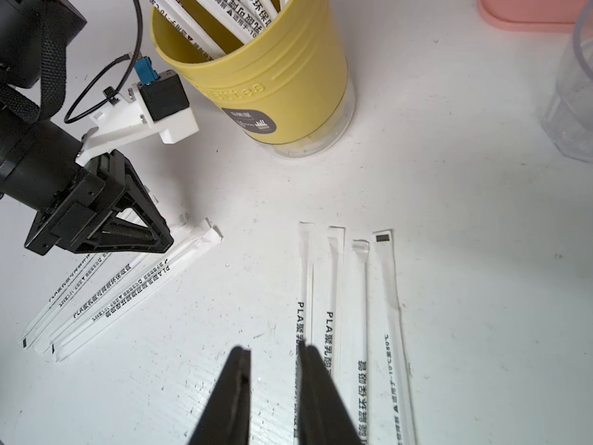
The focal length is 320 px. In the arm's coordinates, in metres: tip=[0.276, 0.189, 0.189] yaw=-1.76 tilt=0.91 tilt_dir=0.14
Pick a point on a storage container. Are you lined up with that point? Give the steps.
Storage container: pixel (270, 77)
Spot straight below the gripper: (361, 335)
Offset right in the image ≈ -0.022 m
Offset up in the image ≈ 0.140 m
Image right, in the arm's axes = (cos(yaw), sin(yaw)) = (cos(-1.76), sin(-1.76)) = (-0.188, -0.982)
Image up, in the arm's axes = (-sin(yaw), cos(yaw)) = (0.982, -0.188)
Move = offset right × image right + offset up × image up = -0.022 × (-0.188, -0.982) + 0.140 × (0.982, -0.188) = (0.142, -0.005) m
Goal = tip + move = (0.276, 0.189) + (0.142, -0.005) = (0.418, 0.184) m
Distance to move = √(0.142² + (-0.005)²) = 0.142 m
Lined up (within 0.02 m)? 0.142 ≥ 0.02, so no
